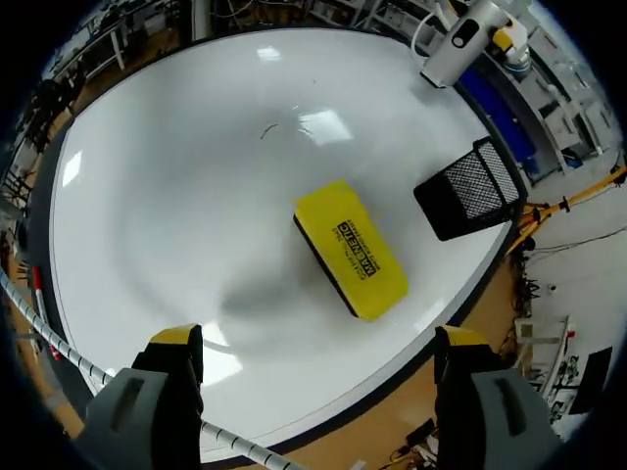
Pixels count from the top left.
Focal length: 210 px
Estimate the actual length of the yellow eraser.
The longest visible dimension of the yellow eraser is 10.7 centimetres.

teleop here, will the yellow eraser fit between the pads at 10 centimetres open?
yes

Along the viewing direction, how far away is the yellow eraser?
The yellow eraser lies at roughly 15.5 centimetres from the camera.

